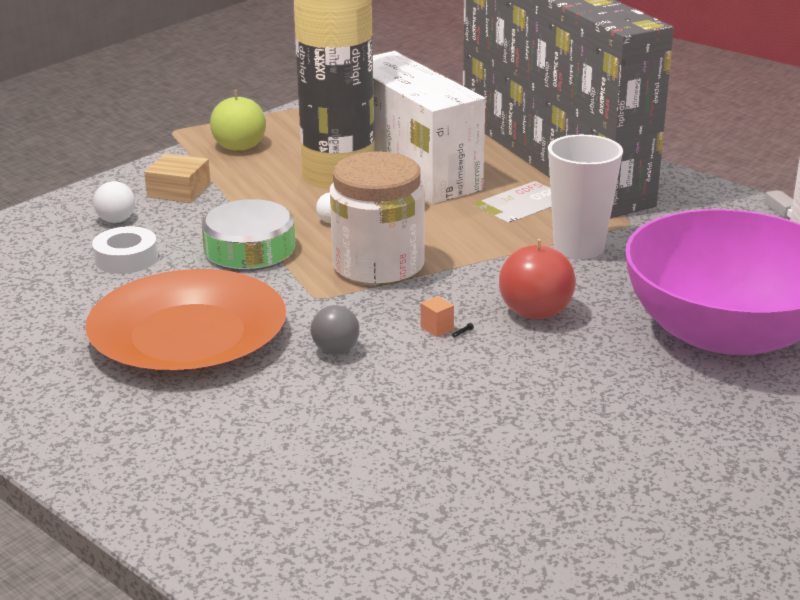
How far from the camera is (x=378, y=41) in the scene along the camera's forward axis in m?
4.594

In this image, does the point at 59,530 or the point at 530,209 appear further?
the point at 530,209

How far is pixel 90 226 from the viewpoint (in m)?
1.298

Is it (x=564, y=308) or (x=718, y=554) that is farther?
(x=564, y=308)

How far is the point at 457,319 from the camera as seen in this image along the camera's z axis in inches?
44.81

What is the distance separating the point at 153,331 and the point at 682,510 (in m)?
0.462

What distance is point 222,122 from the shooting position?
1421mm

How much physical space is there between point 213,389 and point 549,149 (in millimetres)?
379

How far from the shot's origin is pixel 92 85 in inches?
167.21

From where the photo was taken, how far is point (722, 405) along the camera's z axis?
102.3 centimetres

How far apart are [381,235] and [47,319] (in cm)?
29.4

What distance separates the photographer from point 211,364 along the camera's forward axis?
1.044 meters

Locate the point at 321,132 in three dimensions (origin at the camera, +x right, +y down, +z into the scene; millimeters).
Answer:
(-78, -167, 1338)

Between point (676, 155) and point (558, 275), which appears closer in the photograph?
point (558, 275)

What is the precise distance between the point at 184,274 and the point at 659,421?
1.426 feet

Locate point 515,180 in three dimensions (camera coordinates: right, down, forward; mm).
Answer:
(119, -123, 1381)

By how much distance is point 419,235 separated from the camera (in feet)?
3.884
